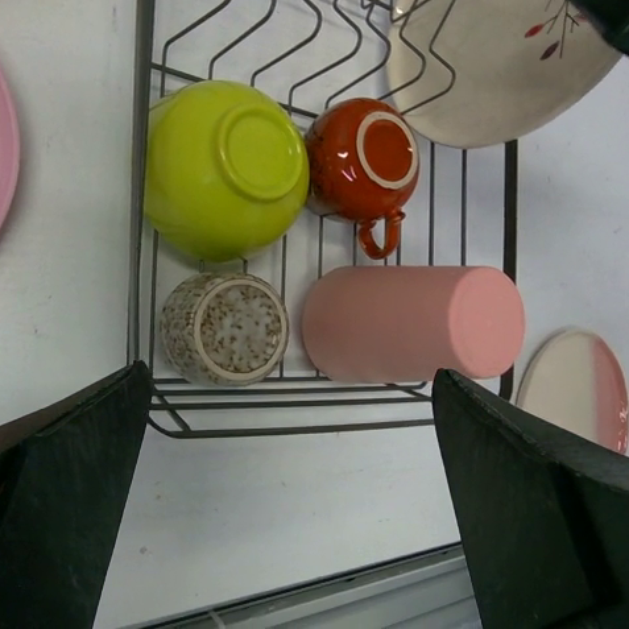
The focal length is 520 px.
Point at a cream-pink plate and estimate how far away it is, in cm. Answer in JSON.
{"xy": [574, 384], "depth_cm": 58.4}
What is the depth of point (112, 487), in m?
0.122
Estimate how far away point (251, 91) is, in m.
0.294
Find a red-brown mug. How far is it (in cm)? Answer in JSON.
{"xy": [360, 144], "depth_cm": 32.4}
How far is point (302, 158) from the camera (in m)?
0.301
